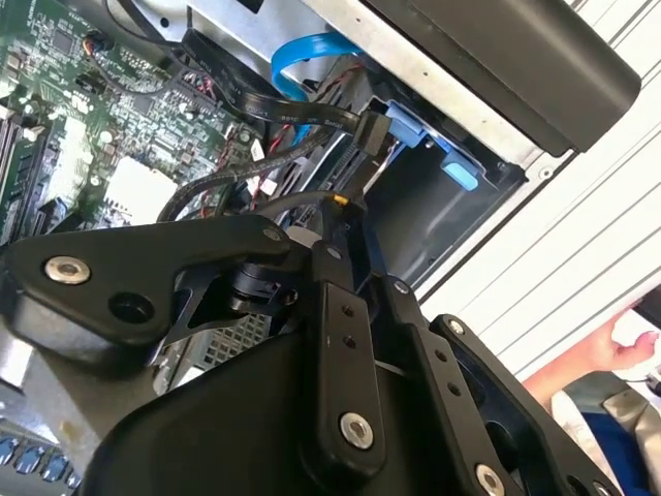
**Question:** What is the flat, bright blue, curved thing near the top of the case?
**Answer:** A blue cable.

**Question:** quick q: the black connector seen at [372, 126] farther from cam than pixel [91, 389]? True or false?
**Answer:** True

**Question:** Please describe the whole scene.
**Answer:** A black gripper with metal screws reaches over an open computer case, with a green circuit board, dark cables and a blue ribbon-like cable inside. The case rests on a white surface with dark parallel lines. Part of a person's arm and hand shows at the right edge.

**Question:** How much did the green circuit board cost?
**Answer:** The photo can't show what the circuit board cost.

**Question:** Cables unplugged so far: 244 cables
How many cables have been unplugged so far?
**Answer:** 244 cables.

